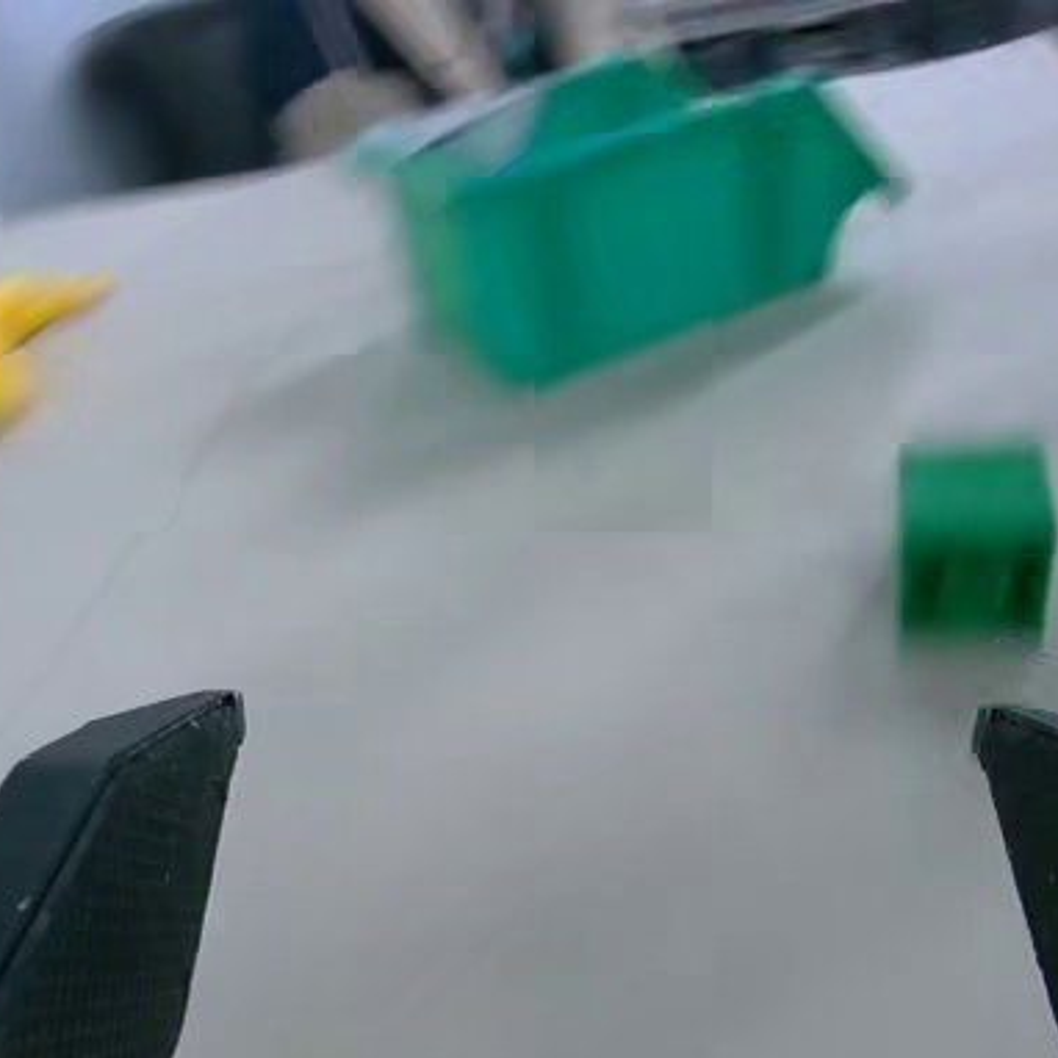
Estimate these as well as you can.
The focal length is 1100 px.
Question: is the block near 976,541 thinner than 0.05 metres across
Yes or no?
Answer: Yes

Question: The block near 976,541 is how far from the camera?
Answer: Looks like 24.0 centimetres.

